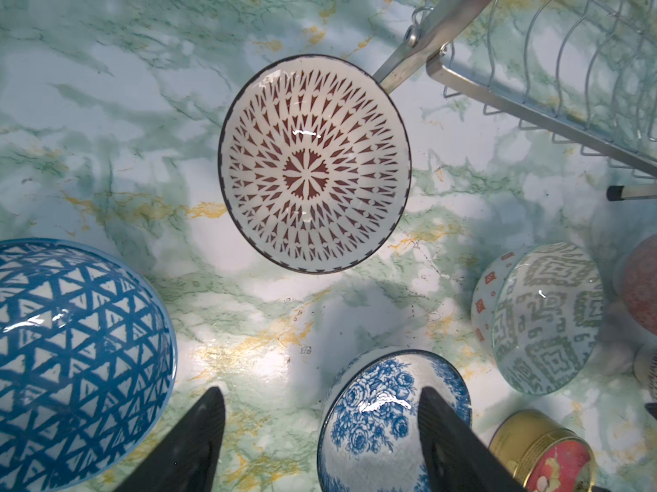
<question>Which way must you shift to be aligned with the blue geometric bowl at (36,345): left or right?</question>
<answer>left</answer>
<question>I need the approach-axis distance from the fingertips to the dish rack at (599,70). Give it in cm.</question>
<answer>27.9 cm</answer>
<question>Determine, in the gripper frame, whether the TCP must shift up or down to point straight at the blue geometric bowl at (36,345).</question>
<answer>down</answer>
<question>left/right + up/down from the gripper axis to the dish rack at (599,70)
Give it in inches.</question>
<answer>11.7 in right, then 4.0 in up</answer>
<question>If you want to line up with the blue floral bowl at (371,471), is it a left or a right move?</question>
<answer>right</answer>
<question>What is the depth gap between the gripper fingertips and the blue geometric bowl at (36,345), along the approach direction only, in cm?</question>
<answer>6.4 cm</answer>
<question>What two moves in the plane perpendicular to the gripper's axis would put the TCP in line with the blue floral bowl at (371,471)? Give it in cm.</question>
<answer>4.5 cm right, then 16.8 cm down</answer>
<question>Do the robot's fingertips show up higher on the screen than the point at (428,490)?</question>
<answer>yes</answer>
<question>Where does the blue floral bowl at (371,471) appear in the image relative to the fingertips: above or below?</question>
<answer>below</answer>
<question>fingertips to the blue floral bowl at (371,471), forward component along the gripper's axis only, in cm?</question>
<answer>6.3 cm</answer>
